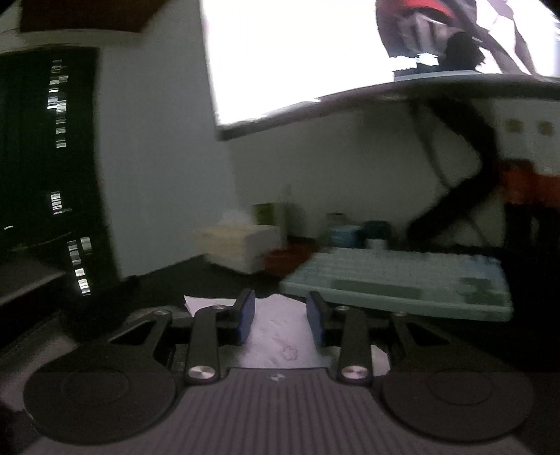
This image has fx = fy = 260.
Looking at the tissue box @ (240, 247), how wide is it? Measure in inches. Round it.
A grasp on the tissue box @ (240, 247) requires a jaw opening of about 4 in.
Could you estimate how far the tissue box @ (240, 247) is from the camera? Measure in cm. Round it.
The tissue box @ (240, 247) has a depth from the camera of 47 cm.
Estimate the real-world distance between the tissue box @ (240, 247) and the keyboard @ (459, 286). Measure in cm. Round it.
The Euclidean distance from the tissue box @ (240, 247) to the keyboard @ (459, 286) measures 36 cm.
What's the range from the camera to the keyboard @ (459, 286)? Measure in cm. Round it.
The keyboard @ (459, 286) is at a depth of 26 cm.
